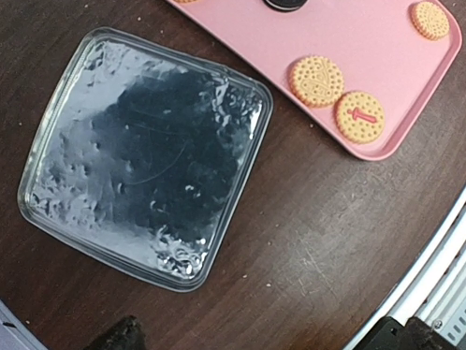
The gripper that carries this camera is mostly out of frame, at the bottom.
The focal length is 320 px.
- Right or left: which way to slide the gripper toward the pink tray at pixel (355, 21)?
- right
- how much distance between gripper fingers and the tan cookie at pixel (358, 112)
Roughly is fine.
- 22 cm
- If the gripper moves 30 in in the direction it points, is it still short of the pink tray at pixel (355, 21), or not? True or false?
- false
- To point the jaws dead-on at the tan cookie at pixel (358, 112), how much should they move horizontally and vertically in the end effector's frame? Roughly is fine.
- 8 cm right; 3 cm up
